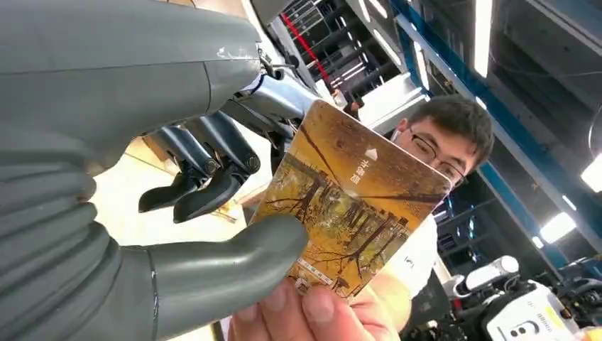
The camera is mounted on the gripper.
camera range to pixel [568, 322]	4 ft
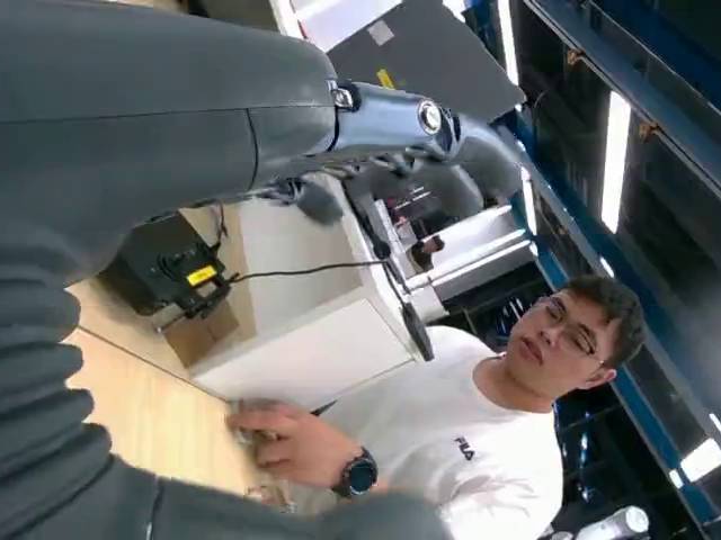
camera range to pixel [347, 254]	2 ft
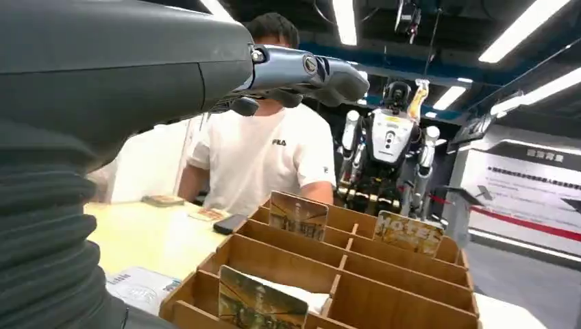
camera range to pixel [237, 14]	12 ft
